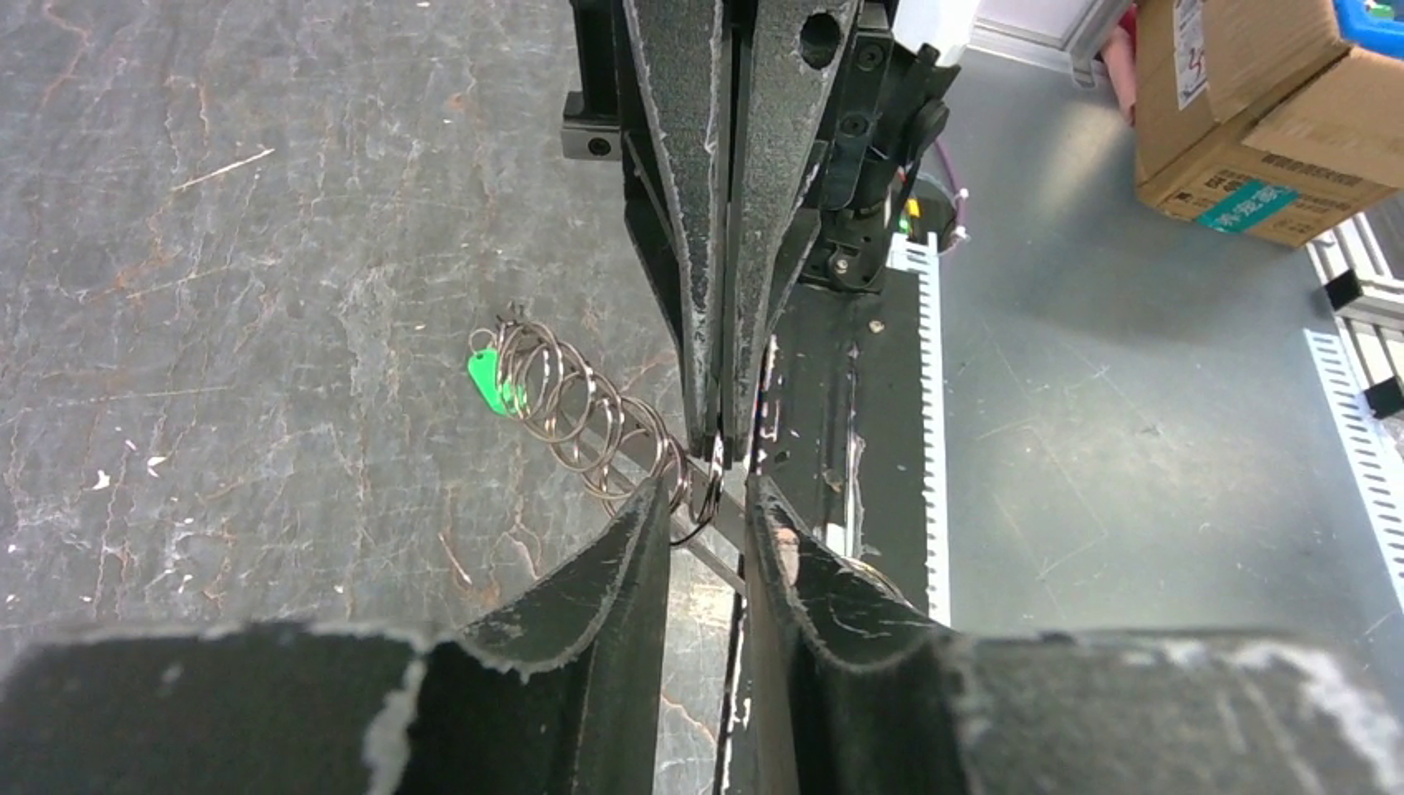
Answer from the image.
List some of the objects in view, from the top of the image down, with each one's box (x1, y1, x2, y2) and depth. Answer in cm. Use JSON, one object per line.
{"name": "cardboard box", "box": [1136, 0, 1404, 245], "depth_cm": 53.0}
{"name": "green plastic tag", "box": [467, 348, 510, 416], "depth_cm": 45.0}

